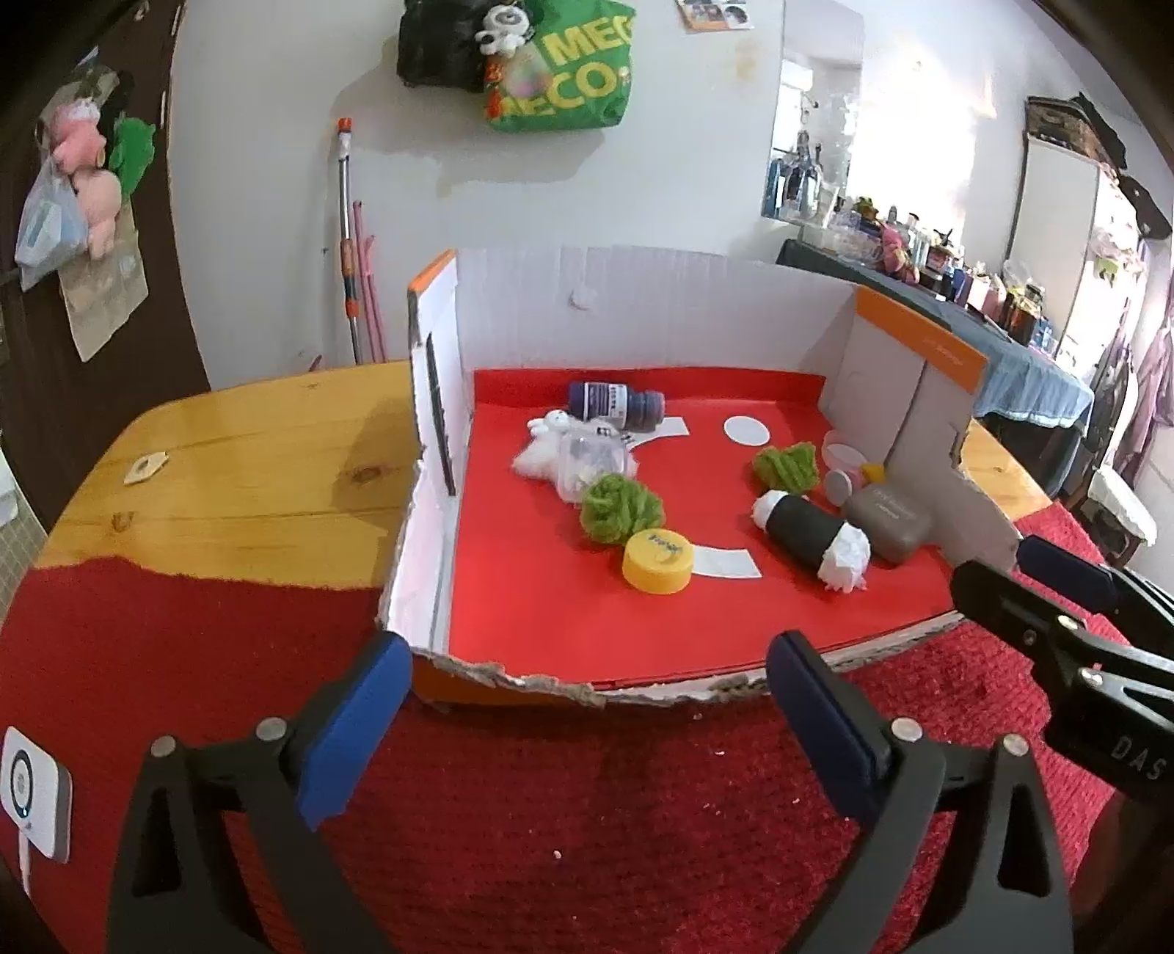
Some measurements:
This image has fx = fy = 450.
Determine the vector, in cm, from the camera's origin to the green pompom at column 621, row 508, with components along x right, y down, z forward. (1.4, 0.0, 18.7)
